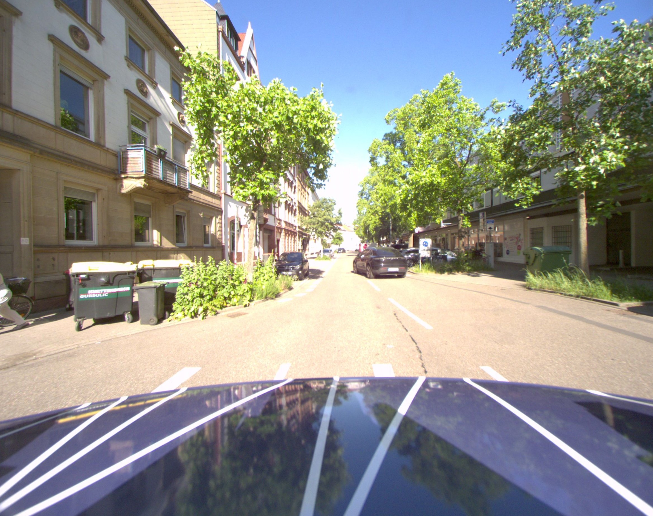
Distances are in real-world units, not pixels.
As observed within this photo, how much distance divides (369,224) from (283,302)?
158 ft

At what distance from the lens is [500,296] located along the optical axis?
866cm

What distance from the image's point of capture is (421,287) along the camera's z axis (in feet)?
35.7

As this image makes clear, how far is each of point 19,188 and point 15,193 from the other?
0.13 meters

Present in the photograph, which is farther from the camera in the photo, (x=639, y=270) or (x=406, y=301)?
(x=639, y=270)

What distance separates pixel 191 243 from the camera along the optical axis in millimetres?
13068

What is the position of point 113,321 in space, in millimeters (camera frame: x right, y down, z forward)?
(-4522, 1347, 5660)

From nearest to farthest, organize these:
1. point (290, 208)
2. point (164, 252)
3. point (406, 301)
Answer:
1. point (406, 301)
2. point (164, 252)
3. point (290, 208)

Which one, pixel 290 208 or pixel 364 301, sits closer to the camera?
pixel 364 301

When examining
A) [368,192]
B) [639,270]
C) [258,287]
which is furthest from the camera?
[368,192]

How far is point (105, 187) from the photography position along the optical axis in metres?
8.52

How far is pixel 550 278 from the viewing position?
9608 mm

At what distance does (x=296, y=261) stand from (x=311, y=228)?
642 inches

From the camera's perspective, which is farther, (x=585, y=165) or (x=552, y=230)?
(x=552, y=230)

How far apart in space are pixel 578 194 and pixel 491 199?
16717 millimetres

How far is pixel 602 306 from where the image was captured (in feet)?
22.1

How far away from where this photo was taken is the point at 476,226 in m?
25.5

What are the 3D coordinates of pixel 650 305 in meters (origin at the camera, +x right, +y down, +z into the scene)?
(8.87, 1.29, 6.61)

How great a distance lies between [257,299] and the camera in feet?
25.9

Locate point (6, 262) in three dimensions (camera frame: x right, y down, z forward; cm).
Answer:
(-755, 9, 635)

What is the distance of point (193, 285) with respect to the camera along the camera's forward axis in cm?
648

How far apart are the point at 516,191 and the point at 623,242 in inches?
469

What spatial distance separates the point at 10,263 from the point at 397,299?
10.1m
